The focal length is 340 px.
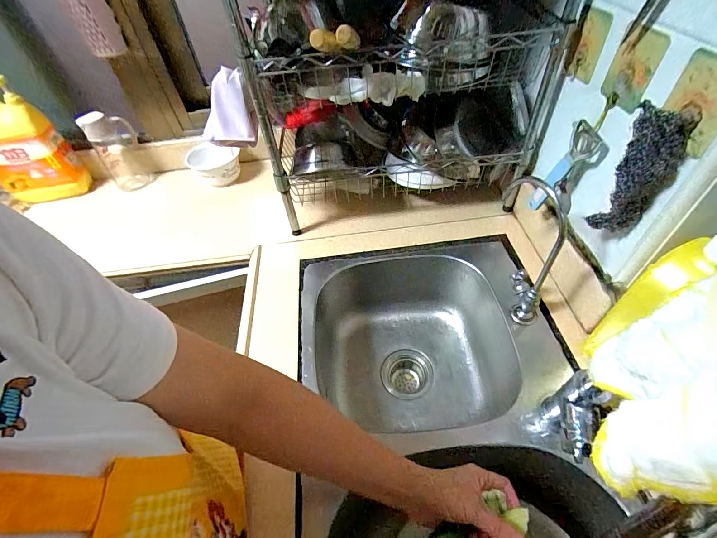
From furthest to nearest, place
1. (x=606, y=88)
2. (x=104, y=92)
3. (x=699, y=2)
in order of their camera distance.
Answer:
1. (x=104, y=92)
2. (x=606, y=88)
3. (x=699, y=2)

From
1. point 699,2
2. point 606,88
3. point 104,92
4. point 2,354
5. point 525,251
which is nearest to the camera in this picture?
point 2,354

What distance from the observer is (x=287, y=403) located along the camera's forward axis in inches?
12.81

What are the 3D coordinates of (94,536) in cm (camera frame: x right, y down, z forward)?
(-12.1, 12.3, 15.8)

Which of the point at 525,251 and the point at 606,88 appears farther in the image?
the point at 525,251

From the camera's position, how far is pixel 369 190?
73.5 cm

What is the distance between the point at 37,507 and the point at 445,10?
0.675 metres

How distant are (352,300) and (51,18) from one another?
2.916 feet

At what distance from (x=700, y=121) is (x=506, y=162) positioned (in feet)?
1.015

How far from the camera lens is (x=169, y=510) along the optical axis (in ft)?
0.646

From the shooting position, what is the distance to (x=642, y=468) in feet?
0.596

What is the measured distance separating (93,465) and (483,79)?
660 millimetres

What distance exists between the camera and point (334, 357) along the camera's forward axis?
0.744 meters

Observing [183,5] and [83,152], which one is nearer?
[183,5]

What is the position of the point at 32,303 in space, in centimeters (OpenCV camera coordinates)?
(-15.6, 1.6, 16.5)

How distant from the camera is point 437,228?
0.727m

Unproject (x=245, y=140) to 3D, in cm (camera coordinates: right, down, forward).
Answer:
(-19.9, -22.6, 60.6)

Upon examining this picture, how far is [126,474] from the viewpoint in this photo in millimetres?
177

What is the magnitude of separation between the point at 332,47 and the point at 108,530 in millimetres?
541

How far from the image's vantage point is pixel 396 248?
27.46 inches

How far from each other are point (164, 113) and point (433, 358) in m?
0.908

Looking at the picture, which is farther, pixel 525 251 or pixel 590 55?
pixel 525 251

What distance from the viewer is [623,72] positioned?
1.398 ft
